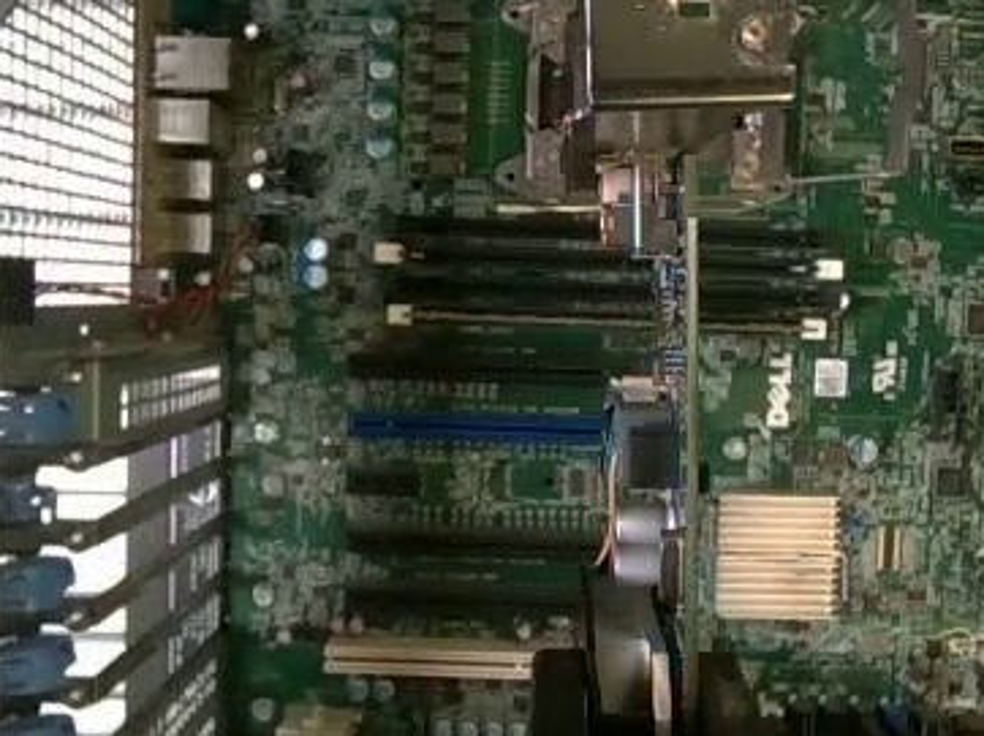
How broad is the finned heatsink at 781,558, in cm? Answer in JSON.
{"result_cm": 4.4}
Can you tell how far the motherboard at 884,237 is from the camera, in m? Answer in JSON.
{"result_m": 0.370}
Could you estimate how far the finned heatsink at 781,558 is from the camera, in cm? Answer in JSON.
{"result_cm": 37.2}
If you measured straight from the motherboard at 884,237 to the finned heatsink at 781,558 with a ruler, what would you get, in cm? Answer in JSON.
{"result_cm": 11.7}
